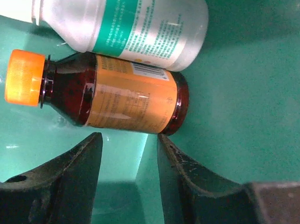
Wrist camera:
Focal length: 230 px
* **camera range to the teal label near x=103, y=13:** 0.099 m
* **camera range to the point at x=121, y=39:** 0.108 m
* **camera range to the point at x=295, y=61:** 0.088 m
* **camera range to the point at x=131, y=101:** 0.123 m
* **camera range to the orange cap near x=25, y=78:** 0.106 m
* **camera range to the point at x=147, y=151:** 0.197 m
